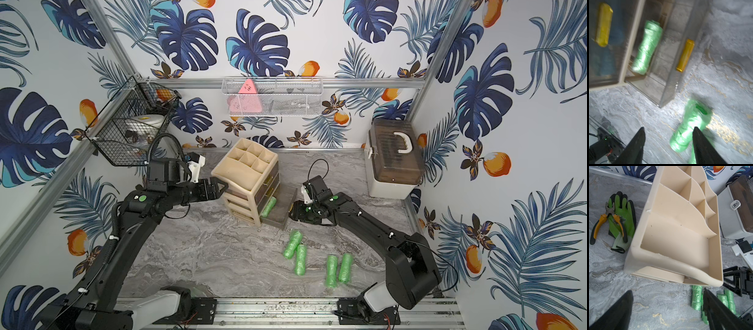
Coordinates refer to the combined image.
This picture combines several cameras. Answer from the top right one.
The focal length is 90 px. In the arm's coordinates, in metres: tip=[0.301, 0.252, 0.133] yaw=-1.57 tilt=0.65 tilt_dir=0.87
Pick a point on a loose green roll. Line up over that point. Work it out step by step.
Loose green roll: at (691, 125)
Where the gripper would land: (696, 104)
Error right in the image ~ -0.004 m
Error up in the image ~ -0.034 m
Image right, in the arm's axes = (cos(yaw), sin(yaw)) = (cos(-1.57), sin(-1.57)) = (0.001, -1.000)
Image up, in the arm's axes = (-sin(yaw), cos(yaw)) = (1.000, 0.001)
Move = error right * image right + error up * image up = -0.004 * (0.001, -1.000) + (-0.034) * (1.000, 0.001) = (-0.034, 0.004) m
New position = tip + move = (0.301, 0.252) + (-0.034, 0.004) = (0.267, 0.256) m
Distance to move = sqrt((-0.034)**2 + 0.004**2) = 0.034 m
Lined up before the move (within 0.02 m)? 0.034 >= 0.02, so no
